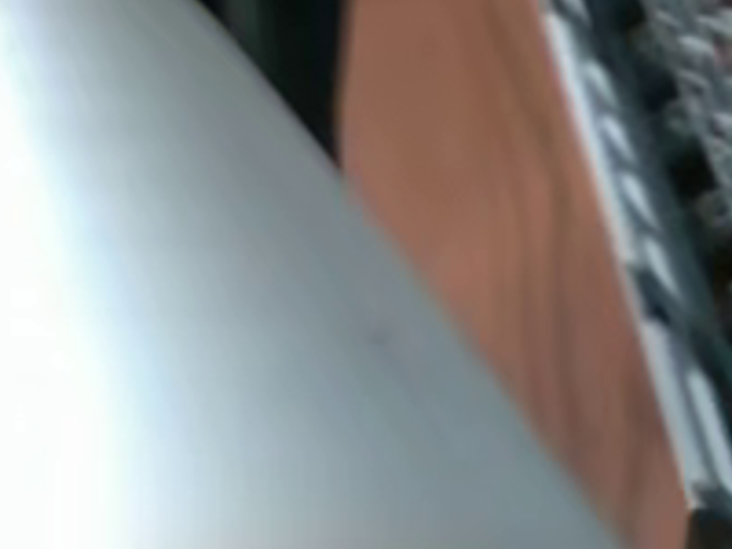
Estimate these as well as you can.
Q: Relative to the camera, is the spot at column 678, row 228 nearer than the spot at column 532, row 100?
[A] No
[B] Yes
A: [B]
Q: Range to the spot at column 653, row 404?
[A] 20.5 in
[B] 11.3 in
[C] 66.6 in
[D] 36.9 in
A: [A]
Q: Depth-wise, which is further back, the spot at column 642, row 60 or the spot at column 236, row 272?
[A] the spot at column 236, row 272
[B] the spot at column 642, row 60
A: [B]
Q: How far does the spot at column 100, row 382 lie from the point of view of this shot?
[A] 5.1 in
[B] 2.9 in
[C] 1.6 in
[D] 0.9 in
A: [B]
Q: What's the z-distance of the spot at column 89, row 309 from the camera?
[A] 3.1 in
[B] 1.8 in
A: [A]
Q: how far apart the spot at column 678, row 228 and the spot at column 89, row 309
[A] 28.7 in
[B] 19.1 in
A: [B]
